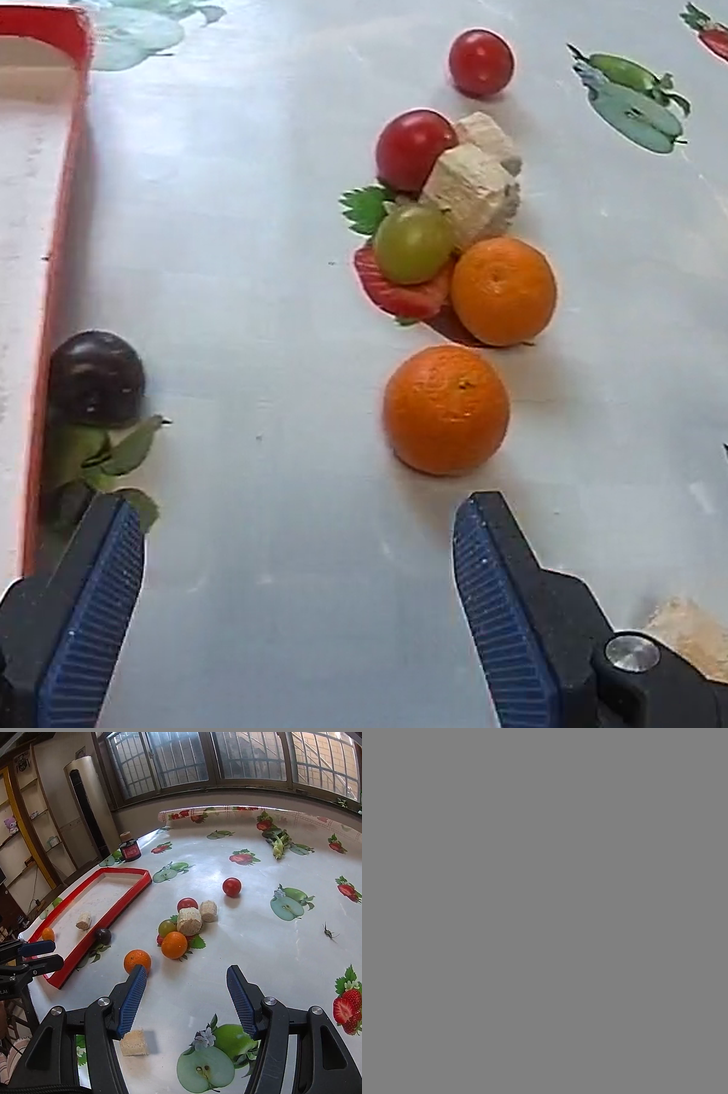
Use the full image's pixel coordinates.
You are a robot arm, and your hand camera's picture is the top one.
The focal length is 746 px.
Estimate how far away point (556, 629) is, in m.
0.08
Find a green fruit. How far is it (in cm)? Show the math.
Position in the image: (412, 239)
Edge pixels: (397, 207), (431, 281)
Size in pixels = √((431 - 397)² + (281 - 207)²) = 81 px
Real size ≈ 2.7 cm
Depth = focal length · real size / size in pixels = 746 · 2.7 / 81 = 24.9 cm
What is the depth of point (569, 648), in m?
0.08
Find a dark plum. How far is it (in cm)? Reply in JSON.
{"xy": [97, 379], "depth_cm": 19.2}
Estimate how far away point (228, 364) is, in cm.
22.6
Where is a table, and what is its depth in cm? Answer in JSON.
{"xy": [247, 32], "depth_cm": 34.1}
